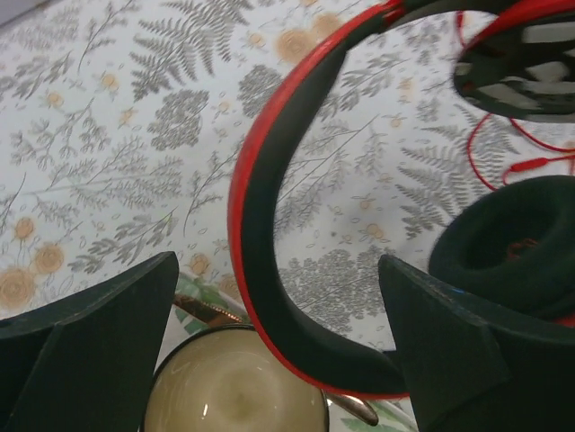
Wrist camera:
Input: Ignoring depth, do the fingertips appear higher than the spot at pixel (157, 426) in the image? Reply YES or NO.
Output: YES
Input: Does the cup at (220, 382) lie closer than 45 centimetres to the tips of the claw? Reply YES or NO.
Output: YES
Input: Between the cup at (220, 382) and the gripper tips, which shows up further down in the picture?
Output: the cup at (220, 382)
